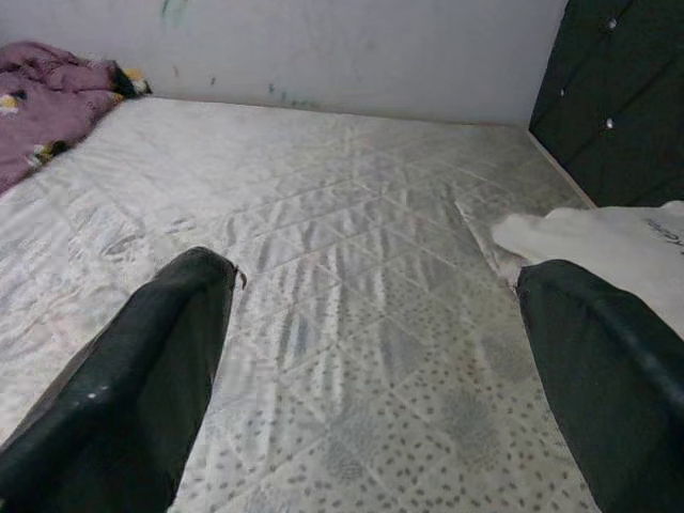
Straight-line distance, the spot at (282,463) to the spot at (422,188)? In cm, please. 71.6 centimeters.
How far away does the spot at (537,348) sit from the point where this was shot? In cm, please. 9.7 centimeters.
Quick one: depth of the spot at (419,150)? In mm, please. 1210 millimeters.
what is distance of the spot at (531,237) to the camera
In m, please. 0.685 meters.
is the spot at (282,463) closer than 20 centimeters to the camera Nope.
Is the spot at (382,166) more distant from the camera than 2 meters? Nope.
